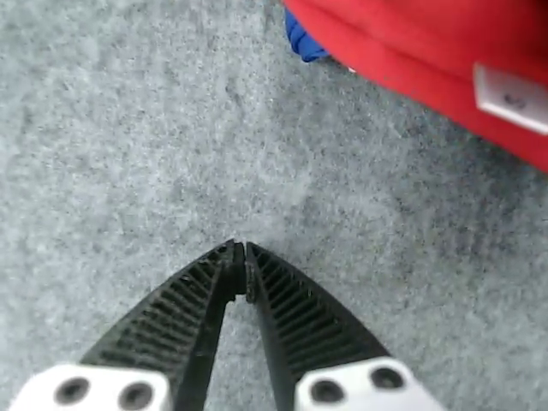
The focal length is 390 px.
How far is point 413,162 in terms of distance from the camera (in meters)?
0.170

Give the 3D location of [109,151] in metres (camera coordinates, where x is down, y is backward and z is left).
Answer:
(-0.022, -0.168, 0.069)

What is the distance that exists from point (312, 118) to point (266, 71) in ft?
0.094

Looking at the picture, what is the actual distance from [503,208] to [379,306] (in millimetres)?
68

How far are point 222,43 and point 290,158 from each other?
0.191ft

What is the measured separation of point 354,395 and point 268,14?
153mm

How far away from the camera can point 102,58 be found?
6.65 inches

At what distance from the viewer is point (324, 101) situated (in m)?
0.170

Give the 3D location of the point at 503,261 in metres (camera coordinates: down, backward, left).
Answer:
(0.025, -0.170, -0.102)

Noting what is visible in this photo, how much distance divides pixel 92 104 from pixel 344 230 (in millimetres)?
122

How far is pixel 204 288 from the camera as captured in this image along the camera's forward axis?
10.9 cm

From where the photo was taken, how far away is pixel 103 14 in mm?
169

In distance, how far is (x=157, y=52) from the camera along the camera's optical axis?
0.169m

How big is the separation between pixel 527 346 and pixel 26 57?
0.252 m

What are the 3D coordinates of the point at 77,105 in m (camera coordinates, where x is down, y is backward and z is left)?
(-0.042, -0.168, 0.082)

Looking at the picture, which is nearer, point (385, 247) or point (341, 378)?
point (341, 378)

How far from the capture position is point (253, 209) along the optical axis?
6.62 inches

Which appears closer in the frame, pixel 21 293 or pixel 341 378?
pixel 341 378

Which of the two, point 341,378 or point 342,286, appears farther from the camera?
point 342,286

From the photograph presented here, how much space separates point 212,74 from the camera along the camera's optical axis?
0.554 feet

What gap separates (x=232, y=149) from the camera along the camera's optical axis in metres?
0.169
